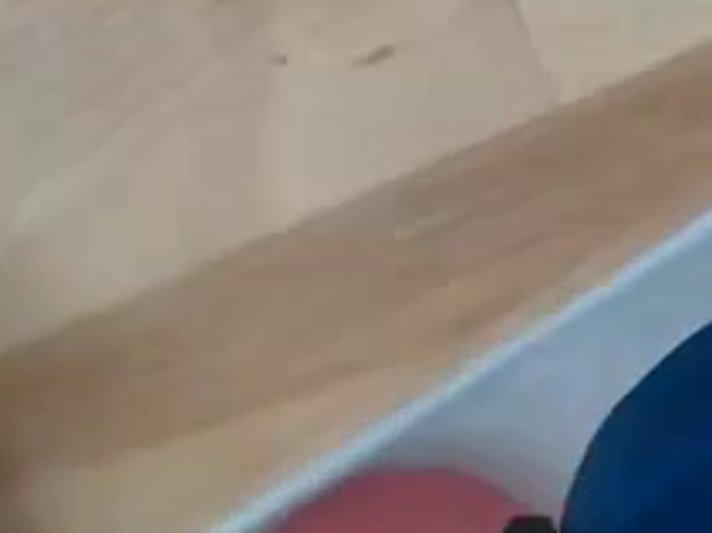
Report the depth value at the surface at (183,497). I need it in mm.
~197 mm
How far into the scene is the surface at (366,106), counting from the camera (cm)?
~17.0 cm
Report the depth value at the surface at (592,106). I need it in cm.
~15.7 cm
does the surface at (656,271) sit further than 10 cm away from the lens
Yes
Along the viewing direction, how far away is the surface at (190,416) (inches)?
~7.6 in
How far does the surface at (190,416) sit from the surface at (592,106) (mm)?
~87 mm
